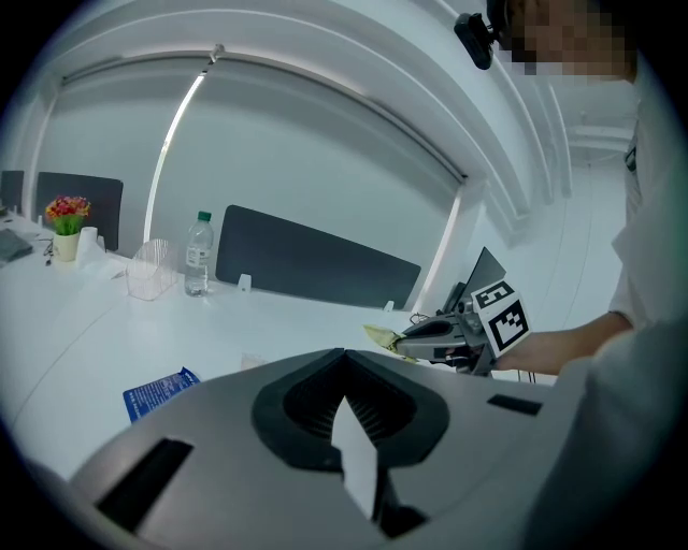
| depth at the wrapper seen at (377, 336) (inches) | 9.4 |
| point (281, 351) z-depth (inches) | 12.2 |
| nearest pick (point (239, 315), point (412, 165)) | point (239, 315) |
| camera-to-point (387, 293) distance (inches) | 27.6 |
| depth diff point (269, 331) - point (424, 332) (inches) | 4.0 |
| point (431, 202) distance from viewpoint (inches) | 38.1 |
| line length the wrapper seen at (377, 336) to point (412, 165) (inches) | 39.9 |
